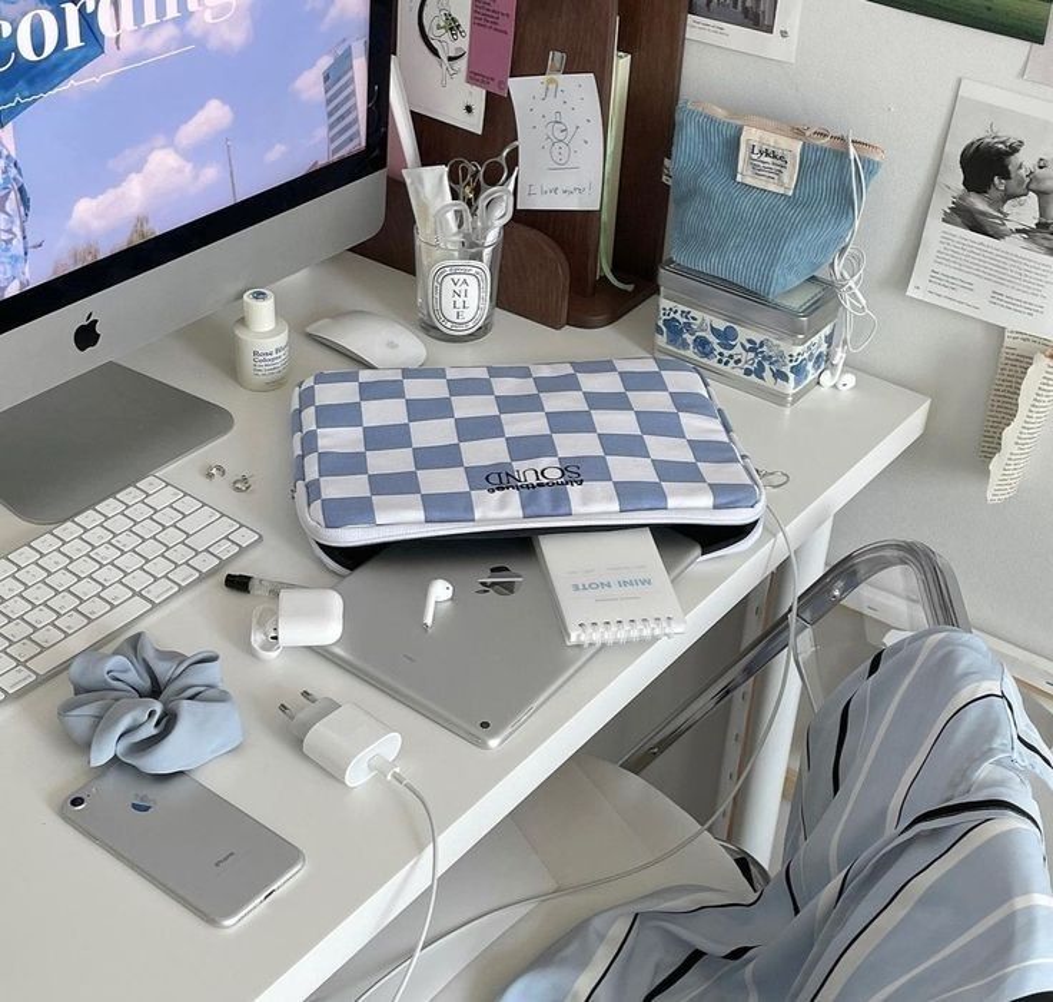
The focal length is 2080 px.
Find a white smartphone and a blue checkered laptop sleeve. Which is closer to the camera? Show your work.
White smartphone: pixel (185, 840), depth: about 117.6 cm
Blue checkered laptop sleeve: pixel (515, 453), depth: about 140.2 cm
Comparison: 117.6 < 140.2
Closer to the camera: white smartphone
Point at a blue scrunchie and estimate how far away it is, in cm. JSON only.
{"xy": [150, 707], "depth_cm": 120.7}
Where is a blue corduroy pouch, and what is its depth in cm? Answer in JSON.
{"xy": [760, 198], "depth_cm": 154.0}
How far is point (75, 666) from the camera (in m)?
1.240
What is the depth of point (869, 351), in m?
1.630
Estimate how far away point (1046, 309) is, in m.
1.510
